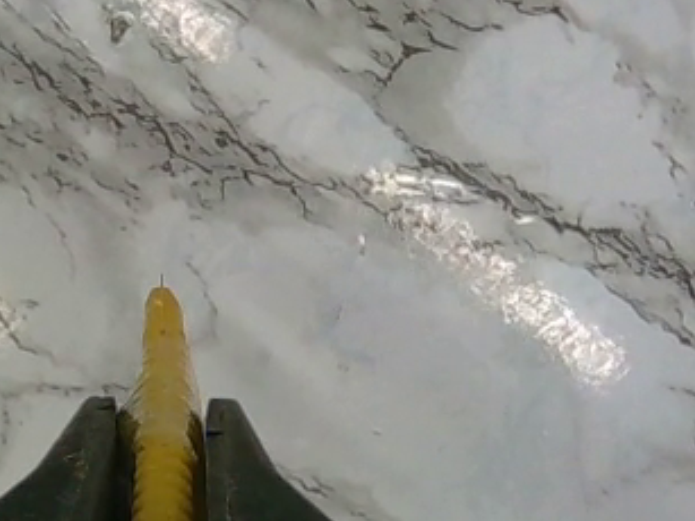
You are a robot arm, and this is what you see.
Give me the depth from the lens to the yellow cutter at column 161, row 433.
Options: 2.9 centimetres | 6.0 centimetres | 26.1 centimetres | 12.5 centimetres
12.5 centimetres
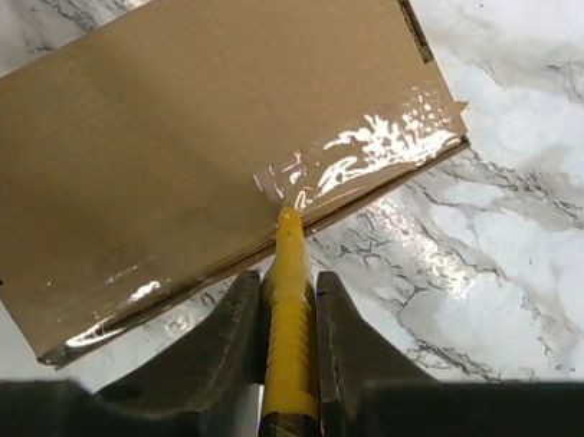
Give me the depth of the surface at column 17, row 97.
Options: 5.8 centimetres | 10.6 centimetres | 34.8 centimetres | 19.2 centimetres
19.2 centimetres
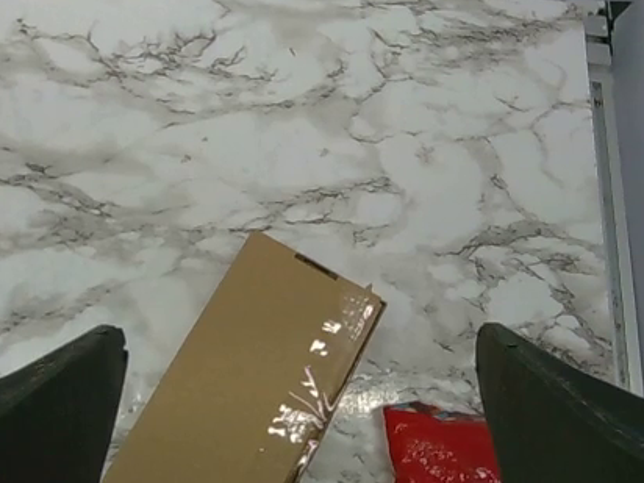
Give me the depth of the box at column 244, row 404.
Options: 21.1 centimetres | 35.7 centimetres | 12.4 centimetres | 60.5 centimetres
35.7 centimetres
